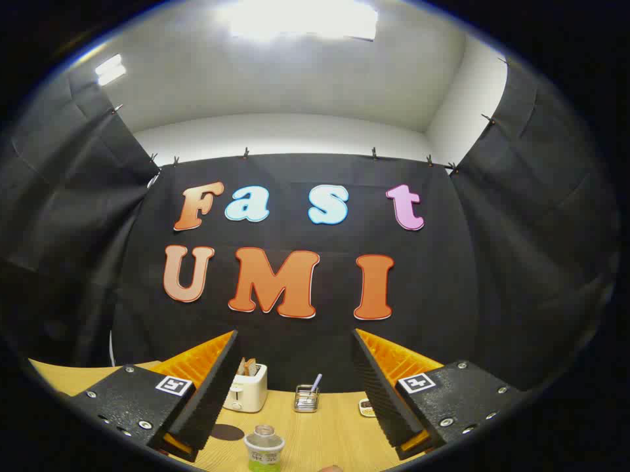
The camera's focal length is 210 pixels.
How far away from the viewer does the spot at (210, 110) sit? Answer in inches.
69.2 in
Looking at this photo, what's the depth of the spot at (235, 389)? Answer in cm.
37.6 cm
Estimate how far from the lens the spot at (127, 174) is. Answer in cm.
93.9 cm
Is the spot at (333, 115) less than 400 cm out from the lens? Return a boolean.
true
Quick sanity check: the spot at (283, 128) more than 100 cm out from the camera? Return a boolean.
true
